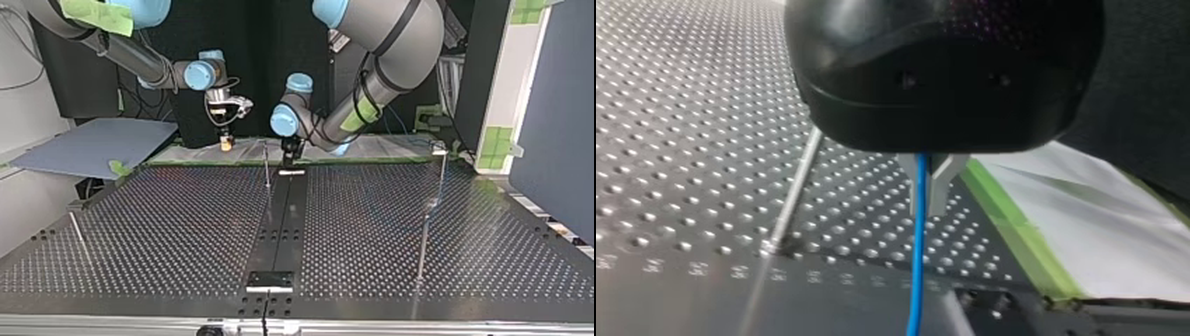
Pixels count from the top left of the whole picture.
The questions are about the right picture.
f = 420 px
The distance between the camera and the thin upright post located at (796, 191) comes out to 23.1 cm.
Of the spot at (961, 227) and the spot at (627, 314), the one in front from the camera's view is the spot at (627, 314).
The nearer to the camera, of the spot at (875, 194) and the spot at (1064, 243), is the spot at (875, 194).
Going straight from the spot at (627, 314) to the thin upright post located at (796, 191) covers 9.3 cm.
